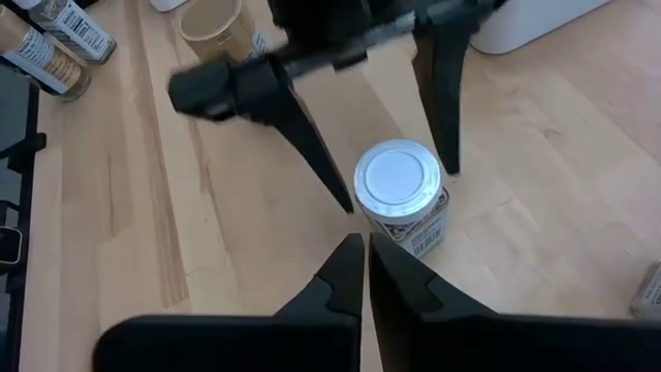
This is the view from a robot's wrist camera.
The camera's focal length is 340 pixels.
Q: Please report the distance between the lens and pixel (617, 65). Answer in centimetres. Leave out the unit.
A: 27.2
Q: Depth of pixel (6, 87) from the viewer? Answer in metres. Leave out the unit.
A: 0.514
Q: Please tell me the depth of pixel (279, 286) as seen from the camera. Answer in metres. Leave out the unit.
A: 0.274
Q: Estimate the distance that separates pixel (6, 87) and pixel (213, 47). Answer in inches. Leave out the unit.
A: 19.1
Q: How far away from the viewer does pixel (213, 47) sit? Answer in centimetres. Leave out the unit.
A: 26.2
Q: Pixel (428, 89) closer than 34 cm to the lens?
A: Yes
